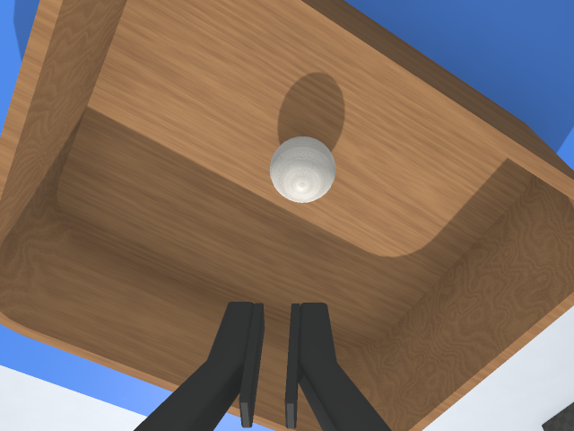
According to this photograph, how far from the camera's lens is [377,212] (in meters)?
0.292

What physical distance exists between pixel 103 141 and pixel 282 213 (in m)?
0.109

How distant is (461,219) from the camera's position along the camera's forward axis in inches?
11.48

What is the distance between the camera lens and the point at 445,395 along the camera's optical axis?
261mm

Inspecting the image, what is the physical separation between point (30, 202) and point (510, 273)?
0.256m

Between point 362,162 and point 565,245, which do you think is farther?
point 362,162

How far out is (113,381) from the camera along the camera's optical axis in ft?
1.274

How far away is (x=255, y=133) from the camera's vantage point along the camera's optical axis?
26.8 centimetres

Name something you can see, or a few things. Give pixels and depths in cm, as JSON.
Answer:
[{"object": "ball", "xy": [302, 169], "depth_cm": 24.1}, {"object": "bin", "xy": [201, 224], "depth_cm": 30.2}]

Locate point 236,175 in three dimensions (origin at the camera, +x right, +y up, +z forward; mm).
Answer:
(-29, 23, 283)

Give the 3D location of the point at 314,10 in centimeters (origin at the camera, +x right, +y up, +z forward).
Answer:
(0.9, 6.8, 15.9)

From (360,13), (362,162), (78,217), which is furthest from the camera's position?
(78,217)

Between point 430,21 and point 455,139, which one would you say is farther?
point 455,139

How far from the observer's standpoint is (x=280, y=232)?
0.302 m

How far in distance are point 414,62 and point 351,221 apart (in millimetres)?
119

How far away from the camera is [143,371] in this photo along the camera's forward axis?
258 millimetres

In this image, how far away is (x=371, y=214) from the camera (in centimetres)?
29.2

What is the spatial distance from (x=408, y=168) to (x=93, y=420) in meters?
1.643
